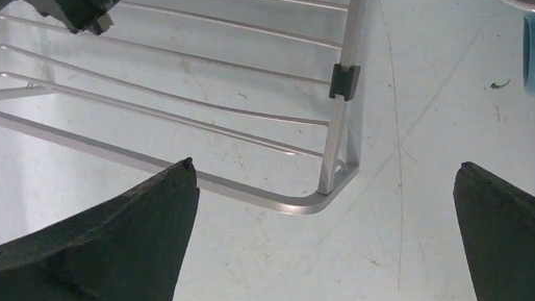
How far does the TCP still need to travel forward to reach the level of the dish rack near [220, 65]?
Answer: 17.5 cm
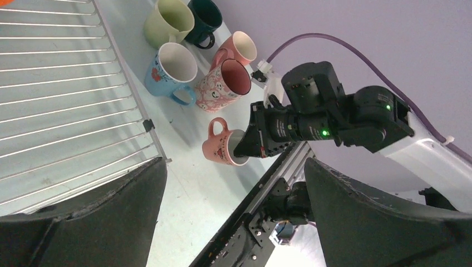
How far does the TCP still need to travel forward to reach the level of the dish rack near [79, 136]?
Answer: 16.8 cm
